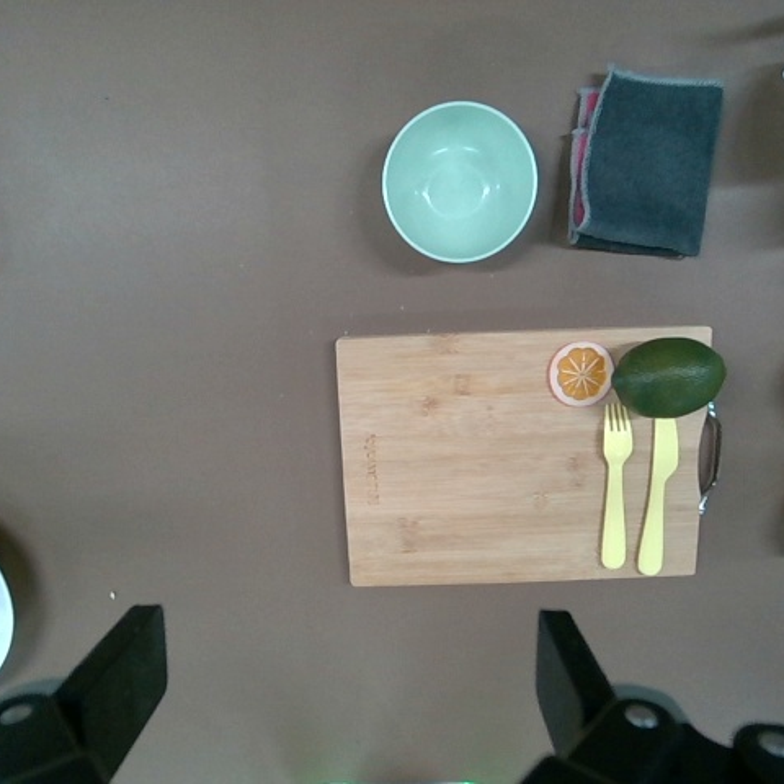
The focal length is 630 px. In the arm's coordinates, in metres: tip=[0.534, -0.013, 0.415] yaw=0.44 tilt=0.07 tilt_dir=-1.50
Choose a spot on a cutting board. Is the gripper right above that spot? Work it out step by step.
Cutting board: pixel (528, 458)
Going straight down, the gripper lands at: (394, 378)
Offset right in the image ≈ 0.121 m
Offset up in the image ≈ -0.075 m
Image right, in the arm's axes = (cos(yaw), sin(yaw)) = (cos(0.44), sin(0.44)) = (0.905, 0.426)
Image up, in the arm's axes = (-sin(yaw), cos(yaw)) = (-0.426, 0.905)
Move = offset right × image right + offset up × image up = 0.121 × (0.905, 0.426) + (-0.075) × (-0.426, 0.905) = (0.141, -0.016) m
Target = tip + move = (0.534, -0.013) + (0.141, -0.016) = (0.675, -0.029) m
Length of the move = √(0.141² + (-0.016)²) = 0.142 m
Lined up (within 0.02 m)? 0.142 ≥ 0.02, so no
